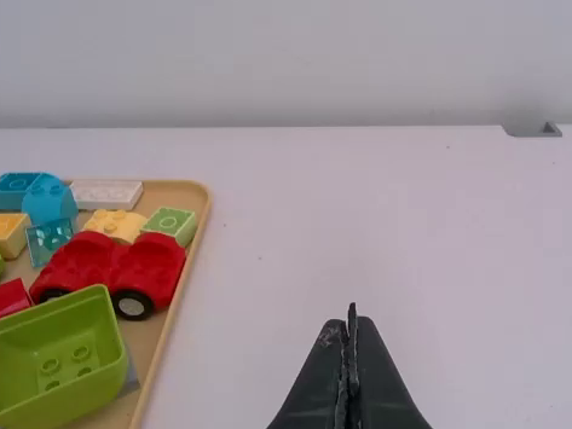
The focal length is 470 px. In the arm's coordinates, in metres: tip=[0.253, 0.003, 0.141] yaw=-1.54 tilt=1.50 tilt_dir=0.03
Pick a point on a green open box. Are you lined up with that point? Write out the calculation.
Green open box: pixel (57, 358)
Going straight down, the gripper lands: below the image
Error right in the image ~ -0.164 m
Error up in the image ~ 0.115 m
Image right, in the arm's axes = (cos(yaw), sin(yaw)) = (cos(-1.54), sin(-1.54)) = (0.031, -1.000)
Image up, in the arm's axes = (-sin(yaw), cos(yaw)) = (1.000, 0.031)
Move = error right * image right + error up * image up = -0.164 * (0.031, -1.000) + 0.115 * (1.000, 0.031) = (0.110, 0.168) m
New position = tip + move = (0.253, 0.003) + (0.110, 0.168) = (0.363, 0.171) m
Distance to move = sqrt(0.110**2 + 0.168**2) = 0.201 m
Lined up (within 0.02 m)? 0.201 >= 0.02, so no
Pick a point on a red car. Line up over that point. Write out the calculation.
Red car: pixel (110, 273)
Going straight down, the gripper lands: below the image
Error right in the image ~ -0.160 m
Error up in the image ~ 0.182 m
Image right, in the arm's axes = (cos(yaw), sin(yaw)) = (cos(-1.54), sin(-1.54)) = (0.031, -1.000)
Image up, in the arm's axes = (-sin(yaw), cos(yaw)) = (1.000, 0.031)
Move = error right * image right + error up * image up = -0.160 * (0.031, -1.000) + 0.182 * (1.000, 0.031) = (0.177, 0.166) m
New position = tip + move = (0.253, 0.003) + (0.177, 0.166) = (0.430, 0.169) m
Distance to move = sqrt(0.177**2 + 0.166**2) = 0.243 m
Lined up already (within 0.02 m)? 0.243 >= 0.02, so no
